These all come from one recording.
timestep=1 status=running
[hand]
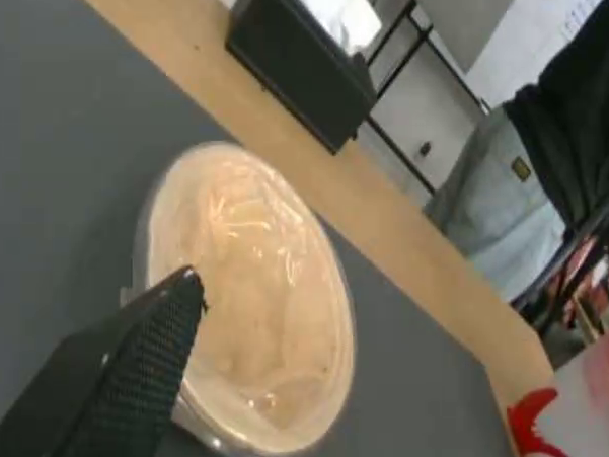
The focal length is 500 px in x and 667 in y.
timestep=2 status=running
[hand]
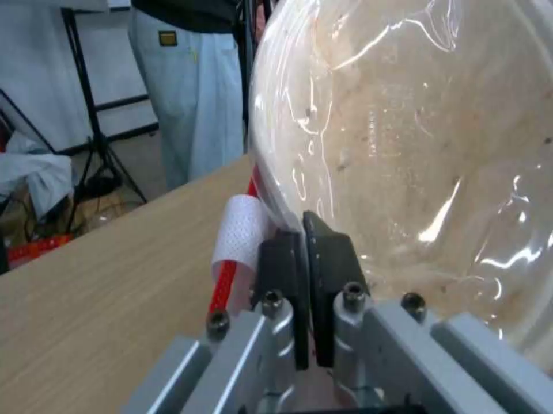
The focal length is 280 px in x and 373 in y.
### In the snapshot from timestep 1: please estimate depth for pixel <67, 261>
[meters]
0.301m

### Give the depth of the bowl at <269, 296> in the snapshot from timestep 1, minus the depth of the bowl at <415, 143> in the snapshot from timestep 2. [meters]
0.156m

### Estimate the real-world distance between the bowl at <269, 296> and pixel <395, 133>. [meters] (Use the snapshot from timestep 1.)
2.669m

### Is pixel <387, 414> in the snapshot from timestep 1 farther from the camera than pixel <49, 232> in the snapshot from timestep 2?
no

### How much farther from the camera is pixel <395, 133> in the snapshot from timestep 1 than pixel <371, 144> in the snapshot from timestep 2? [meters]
2.722m

